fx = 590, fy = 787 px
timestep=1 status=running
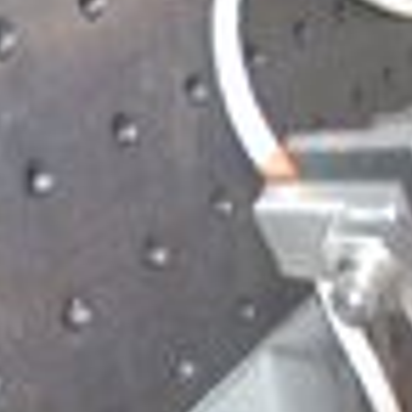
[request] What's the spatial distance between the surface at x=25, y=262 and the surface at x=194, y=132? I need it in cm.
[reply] 5.4 cm.
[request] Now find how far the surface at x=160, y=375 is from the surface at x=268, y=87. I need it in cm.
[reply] 7.2 cm.
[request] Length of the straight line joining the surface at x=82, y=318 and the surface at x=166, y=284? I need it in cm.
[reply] 2.5 cm.
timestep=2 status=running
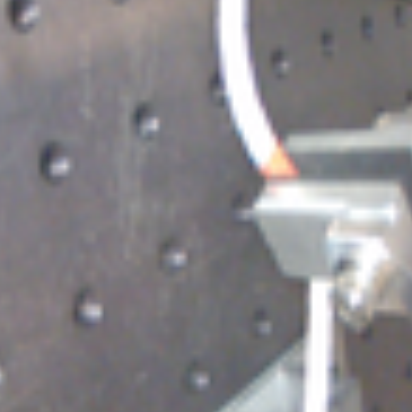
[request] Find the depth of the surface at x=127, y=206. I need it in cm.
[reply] 13.2 cm.
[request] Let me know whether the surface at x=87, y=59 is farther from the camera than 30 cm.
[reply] No.
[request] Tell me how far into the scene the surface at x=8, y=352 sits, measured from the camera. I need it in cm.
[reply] 11.2 cm.
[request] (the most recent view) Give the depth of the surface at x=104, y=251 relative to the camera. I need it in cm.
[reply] 12.8 cm.
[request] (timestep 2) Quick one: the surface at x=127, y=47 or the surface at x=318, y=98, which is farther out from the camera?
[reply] The surface at x=318, y=98.
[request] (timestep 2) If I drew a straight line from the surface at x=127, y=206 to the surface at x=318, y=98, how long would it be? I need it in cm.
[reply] 7.4 cm.
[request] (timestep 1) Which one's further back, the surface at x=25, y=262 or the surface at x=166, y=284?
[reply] The surface at x=166, y=284.
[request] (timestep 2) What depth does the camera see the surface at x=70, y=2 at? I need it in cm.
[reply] 12.1 cm.
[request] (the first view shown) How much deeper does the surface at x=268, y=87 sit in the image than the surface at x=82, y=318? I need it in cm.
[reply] 4.2 cm.
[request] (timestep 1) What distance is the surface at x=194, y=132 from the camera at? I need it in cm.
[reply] 15.6 cm.
